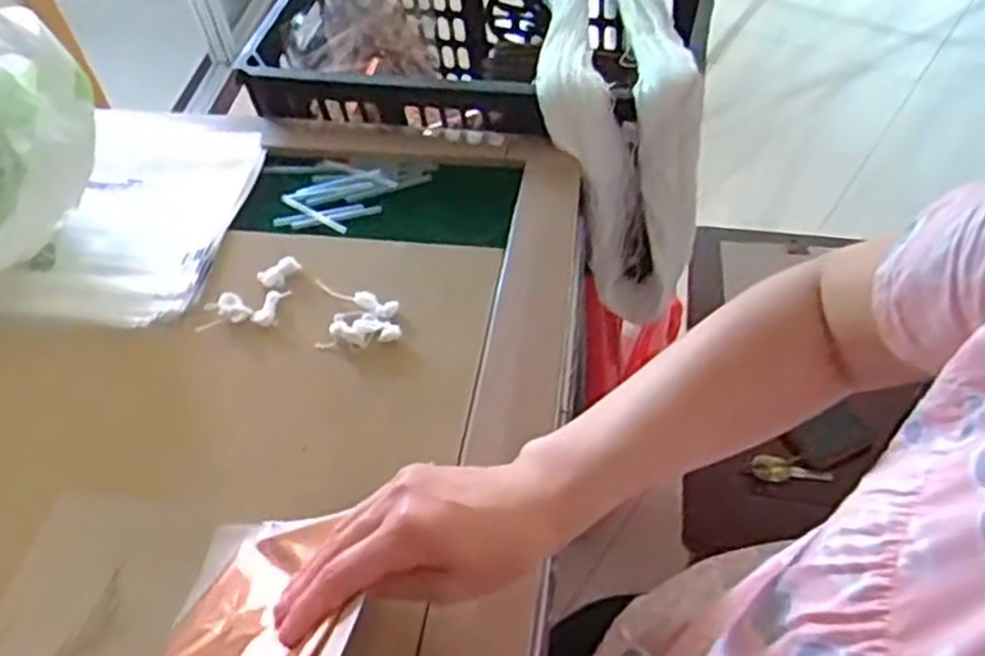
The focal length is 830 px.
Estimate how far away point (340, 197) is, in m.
0.74
